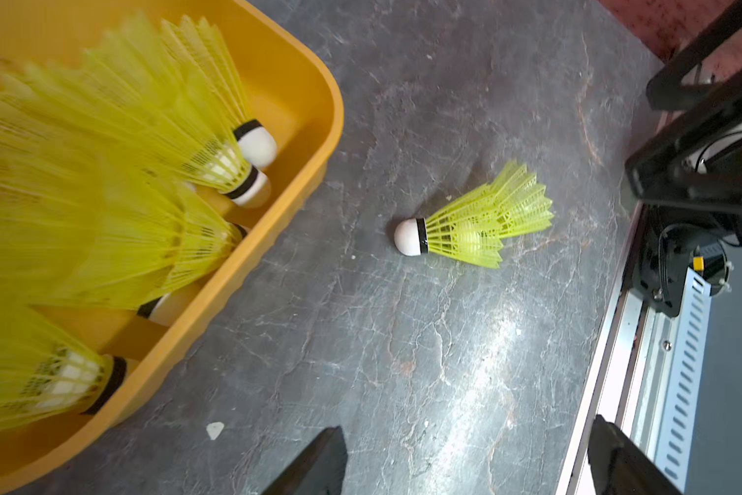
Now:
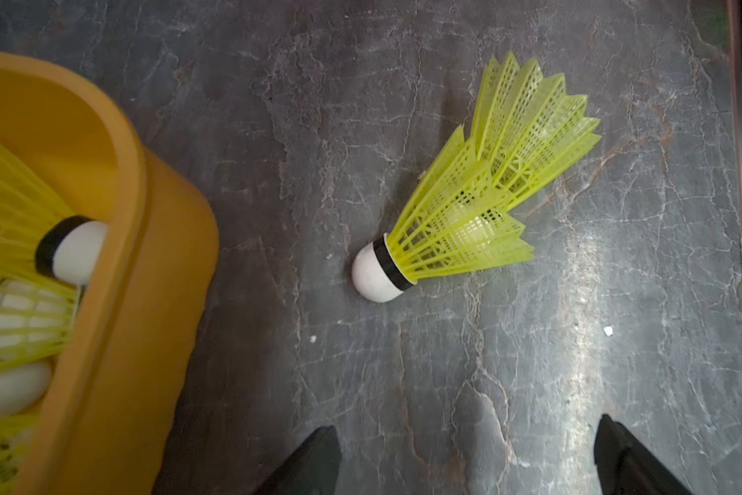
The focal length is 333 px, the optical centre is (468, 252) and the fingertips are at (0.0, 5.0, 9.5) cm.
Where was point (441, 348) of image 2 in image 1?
[424, 297]
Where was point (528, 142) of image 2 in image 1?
[517, 209]
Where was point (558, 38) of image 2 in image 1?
[547, 162]
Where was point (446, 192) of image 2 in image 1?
[470, 212]
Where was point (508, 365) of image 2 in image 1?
[458, 324]
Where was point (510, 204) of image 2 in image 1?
[495, 235]
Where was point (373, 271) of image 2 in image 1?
[412, 233]
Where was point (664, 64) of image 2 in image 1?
[597, 206]
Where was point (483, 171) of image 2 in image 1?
[490, 211]
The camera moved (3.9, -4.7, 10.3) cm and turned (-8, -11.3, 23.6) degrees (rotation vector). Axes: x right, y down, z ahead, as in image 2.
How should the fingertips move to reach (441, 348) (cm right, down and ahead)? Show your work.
In image 1: (424, 297)
Lens distortion: small
With the camera's turn undone = (424, 297) rotated by (8, 11.3, -23.6) degrees = (500, 252)
Disparity in y = 252 - 348 = -96 px
Pixels from centre = 252 - 252 = 0 px
Depth = (focal length · move down - pixels from centre · move ahead) / disparity = (333 · (-4.7) - 0 · 10.3) / (-96) = (-1565.1 - 0) / (-96) = -1565.1 / (-96) = 16.3 cm
Right of the camera ≈ -1.3 cm
Down from the camera ≈ 4.4 cm
Offset = (right, down, depth) - fingertips = (-1.3, 4.4, 16.3) - (0.0, 5.0, 9.5) = (-1.3, -0.6, 6.8) cm
Between the fingers? no
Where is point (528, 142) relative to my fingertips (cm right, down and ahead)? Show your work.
In image 1: (517, 209)
Lens distortion: small, but non-square pixels can throw off triangulation
Depth by eye ≈ 14.1 cm
Right of the camera ≈ 2.6 cm
Down from the camera ≈ -4.4 cm
Offset = (right, down, depth) - fingertips = (2.6, -4.4, 14.1) - (0.0, 5.0, 9.5) = (2.6, -9.4, 4.6) cm
Between the fingers? no
